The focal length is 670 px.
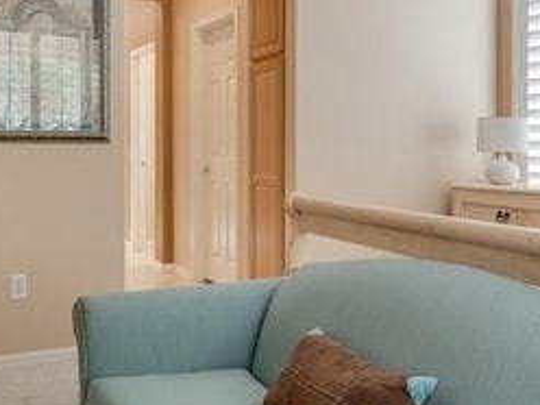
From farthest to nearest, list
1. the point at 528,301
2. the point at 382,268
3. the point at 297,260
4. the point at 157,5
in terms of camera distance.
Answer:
the point at 157,5 > the point at 297,260 > the point at 382,268 > the point at 528,301

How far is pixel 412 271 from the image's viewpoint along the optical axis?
176 centimetres

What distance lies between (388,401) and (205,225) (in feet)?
12.8

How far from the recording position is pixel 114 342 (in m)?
1.99

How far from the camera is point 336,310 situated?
6.13 feet

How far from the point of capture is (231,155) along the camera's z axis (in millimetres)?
4872

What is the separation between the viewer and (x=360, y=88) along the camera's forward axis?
4.15 m

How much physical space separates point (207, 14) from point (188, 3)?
1.36ft

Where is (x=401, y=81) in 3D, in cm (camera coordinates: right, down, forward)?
(82, -78, 430)

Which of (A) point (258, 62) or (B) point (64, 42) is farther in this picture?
(A) point (258, 62)

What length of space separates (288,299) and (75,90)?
6.13ft

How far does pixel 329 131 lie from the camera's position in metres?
4.06

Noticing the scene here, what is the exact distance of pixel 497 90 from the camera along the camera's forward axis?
463cm

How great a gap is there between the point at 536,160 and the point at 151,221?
3.59 meters

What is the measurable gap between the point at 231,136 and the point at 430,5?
162 centimetres

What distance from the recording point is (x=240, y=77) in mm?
4569

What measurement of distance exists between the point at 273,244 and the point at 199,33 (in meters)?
1.92

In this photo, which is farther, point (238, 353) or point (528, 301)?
point (238, 353)

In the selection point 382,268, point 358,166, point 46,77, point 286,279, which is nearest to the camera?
point 382,268

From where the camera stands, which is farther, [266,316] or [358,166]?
[358,166]

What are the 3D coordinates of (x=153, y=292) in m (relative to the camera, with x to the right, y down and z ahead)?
(-0.37, 0.28, 2.09)

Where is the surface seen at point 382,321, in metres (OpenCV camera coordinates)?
(0.27, 0.28, 1.70)

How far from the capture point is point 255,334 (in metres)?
2.16
